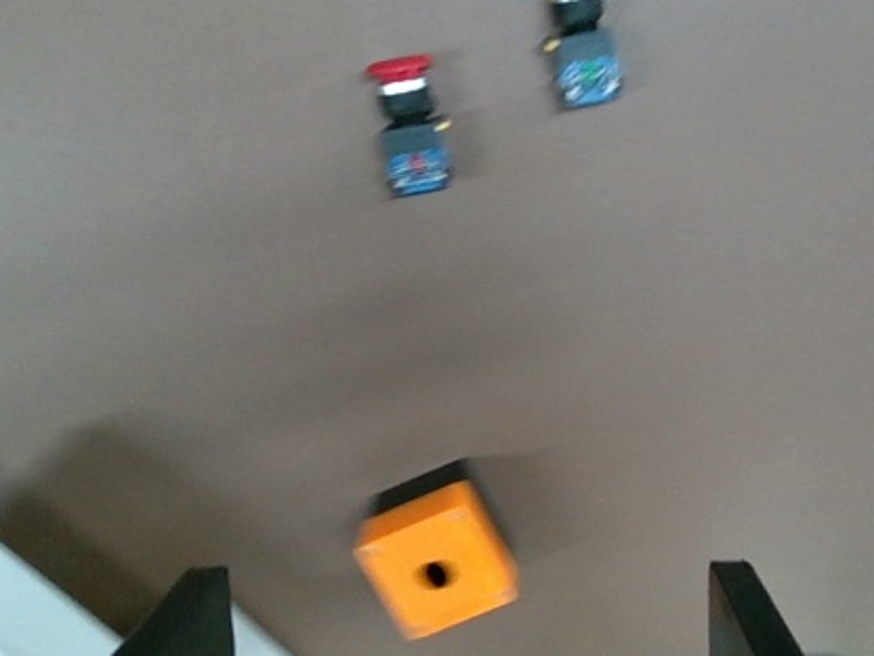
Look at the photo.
The red-capped button located at (x=410, y=129) lies ahead of the gripper tips, along the gripper axis, by 12.6 inches.
In the gripper frame, the vertical correction needed to align with the red-capped button located at (x=410, y=129) is 4.4 inches up.
Measured left/right from the fingertips, the red-capped button located at (x=410, y=129) sits 2.0 inches to the left.
